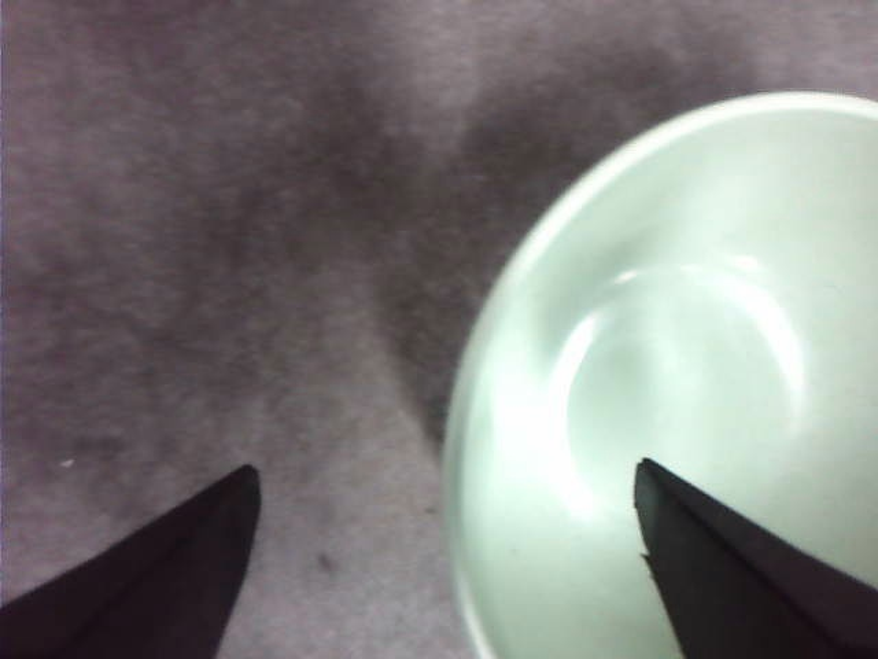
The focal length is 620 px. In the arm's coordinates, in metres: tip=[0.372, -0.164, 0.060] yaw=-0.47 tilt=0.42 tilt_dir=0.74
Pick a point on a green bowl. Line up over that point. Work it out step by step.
Green bowl: at (681, 319)
Spot straight below the gripper: (454, 480)
Offset right in the picture ≈ 0.064 m
Offset up in the picture ≈ 0.033 m
Picture right, in the arm's axes = (cos(yaw), sin(yaw)) = (cos(-0.47), sin(-0.47)) = (0.892, -0.453)
Picture up, in the arm's axes = (-sin(yaw), cos(yaw)) = (0.453, 0.892)
Move = offset right · picture right + offset up · picture up = 0.064 · (0.892, -0.453) + 0.033 · (0.453, 0.892) = (0.072, 0.000) m
Goal = tip + move = (0.372, -0.164) + (0.072, 0.000) = (0.444, -0.164) m
Length of the move = √(0.072² + 0.000²) = 0.072 m
Already lined up (within 0.02 m)? 0.072 ≥ 0.02, so no
